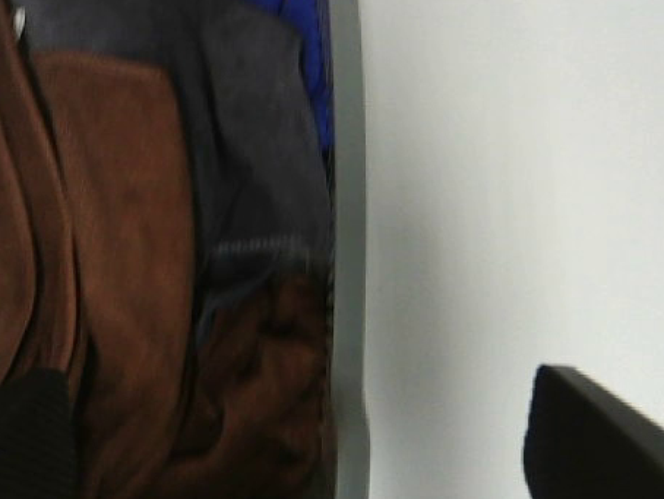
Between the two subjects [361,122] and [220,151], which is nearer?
[220,151]

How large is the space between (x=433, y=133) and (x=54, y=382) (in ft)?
1.10

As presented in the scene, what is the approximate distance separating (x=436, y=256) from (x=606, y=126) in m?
0.12

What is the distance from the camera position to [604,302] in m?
0.41

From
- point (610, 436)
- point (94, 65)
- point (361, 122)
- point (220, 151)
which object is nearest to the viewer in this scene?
point (610, 436)

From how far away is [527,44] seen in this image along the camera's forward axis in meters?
0.42

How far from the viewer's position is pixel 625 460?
9.3cm

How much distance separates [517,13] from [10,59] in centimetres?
27.9

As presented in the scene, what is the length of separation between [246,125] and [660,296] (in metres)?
0.25

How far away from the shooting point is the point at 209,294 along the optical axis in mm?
342

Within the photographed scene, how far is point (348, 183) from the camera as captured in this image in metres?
0.42

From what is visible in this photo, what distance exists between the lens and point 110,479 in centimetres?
31.7

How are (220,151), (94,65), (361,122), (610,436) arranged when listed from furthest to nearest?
(361,122) > (220,151) > (94,65) > (610,436)

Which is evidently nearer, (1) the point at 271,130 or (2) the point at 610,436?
(2) the point at 610,436

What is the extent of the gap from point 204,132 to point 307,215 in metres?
0.07

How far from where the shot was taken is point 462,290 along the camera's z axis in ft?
1.35

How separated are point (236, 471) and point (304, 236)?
120 mm

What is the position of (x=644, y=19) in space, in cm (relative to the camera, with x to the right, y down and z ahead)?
(18.0, -13.3, 42.5)

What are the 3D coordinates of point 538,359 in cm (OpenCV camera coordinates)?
(11.5, 6.1, 41.0)

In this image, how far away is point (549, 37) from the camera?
424 millimetres

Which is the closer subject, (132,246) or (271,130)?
(132,246)

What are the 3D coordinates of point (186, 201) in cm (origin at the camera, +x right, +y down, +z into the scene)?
(-6.6, -2.2, 32.2)

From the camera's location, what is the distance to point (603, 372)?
0.41 metres
